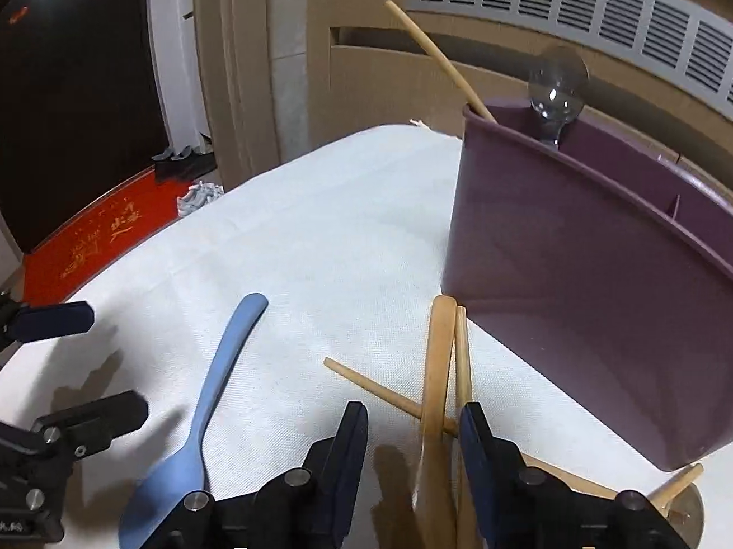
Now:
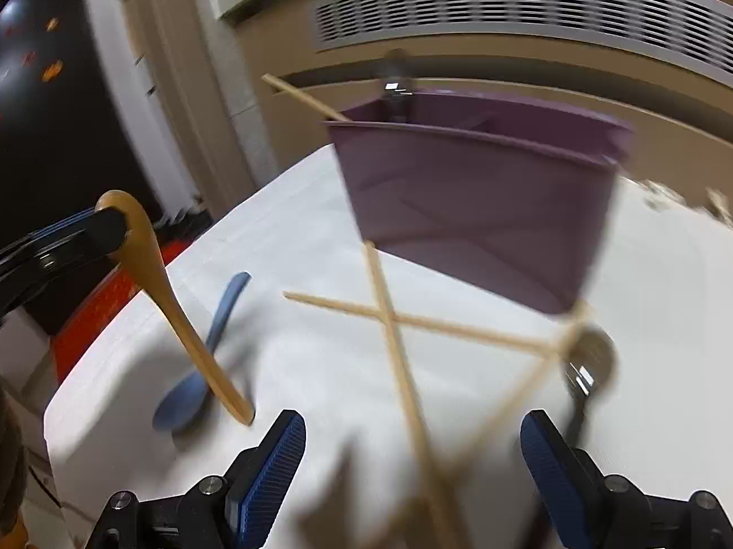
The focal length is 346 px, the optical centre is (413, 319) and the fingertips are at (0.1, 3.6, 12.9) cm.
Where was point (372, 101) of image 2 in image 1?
[523, 107]
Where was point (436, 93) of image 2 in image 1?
[602, 129]
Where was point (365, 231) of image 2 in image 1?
[453, 282]
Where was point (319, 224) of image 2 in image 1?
[373, 244]
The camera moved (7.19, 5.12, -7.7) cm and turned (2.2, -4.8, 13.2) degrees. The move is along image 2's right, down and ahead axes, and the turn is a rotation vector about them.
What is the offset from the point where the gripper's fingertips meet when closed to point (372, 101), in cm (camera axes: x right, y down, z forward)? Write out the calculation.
Match in image 1: (523, 107)
Lens distortion: too large to triangulate
Depth by eye ≈ 21.9 cm
Right of the camera ≈ -3.0 cm
Down from the camera ≈ -16.3 cm
Offset = (right, down, depth) - fingertips = (-3.0, -16.3, 21.9) - (0.1, 3.6, 12.9) = (-3.1, -19.9, 9.0) cm
Would the fingertips close on that exact spot? no
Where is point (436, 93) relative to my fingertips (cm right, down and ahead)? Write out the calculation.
Match in image 1: (602, 129)
Lens distortion: too large to triangulate
Depth by eye ≈ 21.1 cm
Right of the camera ≈ 1.7 cm
Down from the camera ≈ -16.5 cm
Offset = (right, down, depth) - fingertips = (1.7, -16.5, 21.1) - (0.1, 3.6, 12.9) = (1.6, -20.1, 8.2) cm
Would the fingertips close on that exact spot? no
